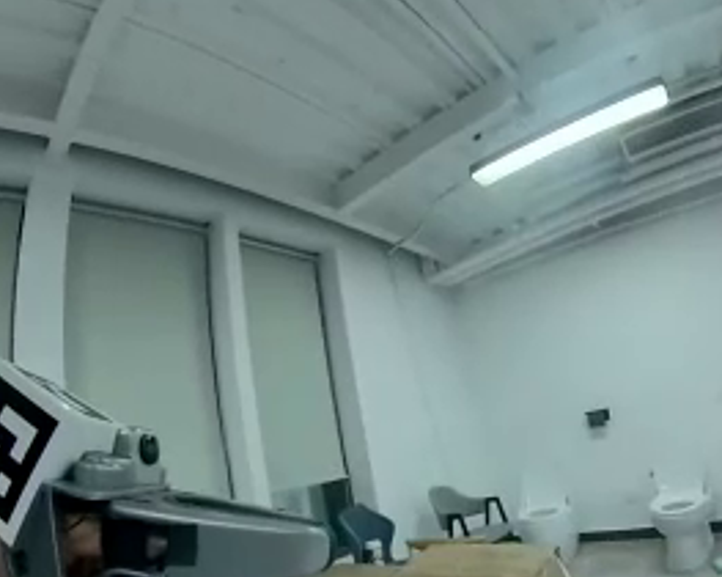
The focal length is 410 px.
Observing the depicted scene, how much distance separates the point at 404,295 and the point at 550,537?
2331mm

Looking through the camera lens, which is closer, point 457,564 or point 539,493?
point 457,564

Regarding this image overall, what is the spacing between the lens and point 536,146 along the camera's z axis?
7.930ft

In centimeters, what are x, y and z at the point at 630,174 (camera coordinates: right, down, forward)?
(191.3, -94.1, 277.7)

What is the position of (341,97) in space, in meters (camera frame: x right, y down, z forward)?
(-0.121, -1.082, 2.415)

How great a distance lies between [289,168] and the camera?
9.568 ft

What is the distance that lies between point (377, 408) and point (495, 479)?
5.344 feet

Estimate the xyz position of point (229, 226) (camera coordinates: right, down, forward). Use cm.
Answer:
(-82.0, -40.2, 268.7)

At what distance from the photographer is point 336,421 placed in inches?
113.94

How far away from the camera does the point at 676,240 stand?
113.83 inches

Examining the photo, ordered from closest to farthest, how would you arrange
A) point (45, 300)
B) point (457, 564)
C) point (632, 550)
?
1. point (457, 564)
2. point (45, 300)
3. point (632, 550)

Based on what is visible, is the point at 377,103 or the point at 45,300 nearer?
the point at 45,300

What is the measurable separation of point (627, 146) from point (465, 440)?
270.1 cm

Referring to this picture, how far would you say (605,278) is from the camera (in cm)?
325.6

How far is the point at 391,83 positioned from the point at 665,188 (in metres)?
2.114

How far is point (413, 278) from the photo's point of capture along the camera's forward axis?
3.875 m

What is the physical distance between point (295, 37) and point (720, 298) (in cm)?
327.3

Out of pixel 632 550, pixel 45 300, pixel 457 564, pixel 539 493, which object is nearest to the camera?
pixel 457 564

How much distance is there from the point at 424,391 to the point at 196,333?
1856 mm

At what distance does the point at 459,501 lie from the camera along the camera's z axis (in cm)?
264.1

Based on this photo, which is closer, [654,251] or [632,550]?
[632,550]

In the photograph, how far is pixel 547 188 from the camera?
3.332 meters

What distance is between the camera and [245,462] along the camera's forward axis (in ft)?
6.933
